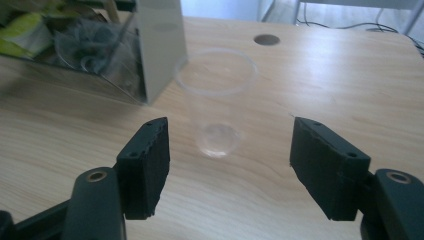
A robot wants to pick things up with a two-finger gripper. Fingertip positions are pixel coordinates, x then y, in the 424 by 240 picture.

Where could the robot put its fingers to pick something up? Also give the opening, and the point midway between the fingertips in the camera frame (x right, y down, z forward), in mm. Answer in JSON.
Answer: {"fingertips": [[167, 98], [264, 94]], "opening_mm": 90, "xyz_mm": [4, -22, 203]}

